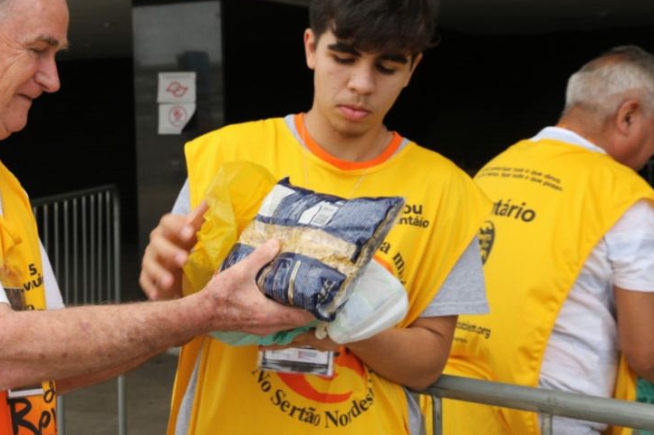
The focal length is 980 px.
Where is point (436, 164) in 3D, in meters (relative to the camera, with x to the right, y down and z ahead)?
(0.22, -0.11, 1.99)

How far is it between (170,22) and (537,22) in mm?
5436

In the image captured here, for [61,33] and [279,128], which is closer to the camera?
[61,33]

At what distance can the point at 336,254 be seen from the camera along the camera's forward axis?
4.74ft

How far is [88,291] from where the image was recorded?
31.7ft

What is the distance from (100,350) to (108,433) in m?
4.67

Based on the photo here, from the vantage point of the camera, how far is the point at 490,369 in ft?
8.24

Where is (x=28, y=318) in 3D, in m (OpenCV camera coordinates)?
(-0.45, 0.15, 1.46)

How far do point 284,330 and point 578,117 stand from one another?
1461 mm

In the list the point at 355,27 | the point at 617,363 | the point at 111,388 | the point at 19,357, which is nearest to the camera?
the point at 19,357

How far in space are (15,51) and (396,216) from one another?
2.28 ft

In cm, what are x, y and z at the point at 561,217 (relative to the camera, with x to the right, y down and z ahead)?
(58, 0, 246)

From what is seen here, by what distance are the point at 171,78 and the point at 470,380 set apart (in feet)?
21.1

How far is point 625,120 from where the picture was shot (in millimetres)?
2669

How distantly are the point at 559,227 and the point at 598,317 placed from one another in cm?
25

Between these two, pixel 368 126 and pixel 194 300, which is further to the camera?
pixel 368 126

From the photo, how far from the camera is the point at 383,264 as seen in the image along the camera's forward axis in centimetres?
180

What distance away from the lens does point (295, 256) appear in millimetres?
1457

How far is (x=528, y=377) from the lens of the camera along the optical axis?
96.6 inches

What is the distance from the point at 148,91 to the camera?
27.2 ft

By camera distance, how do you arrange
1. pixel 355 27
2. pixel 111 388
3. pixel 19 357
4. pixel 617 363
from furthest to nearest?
1. pixel 111 388
2. pixel 617 363
3. pixel 355 27
4. pixel 19 357

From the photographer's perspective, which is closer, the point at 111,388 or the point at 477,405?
the point at 477,405

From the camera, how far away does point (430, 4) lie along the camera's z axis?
1933 millimetres
